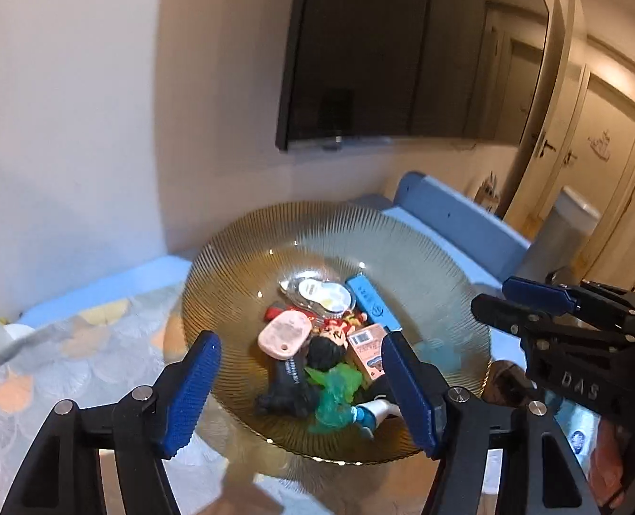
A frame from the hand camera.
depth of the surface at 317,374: 22.2 centimetres
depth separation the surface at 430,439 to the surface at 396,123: 24.3 centimetres
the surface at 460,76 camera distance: 33.7 centimetres
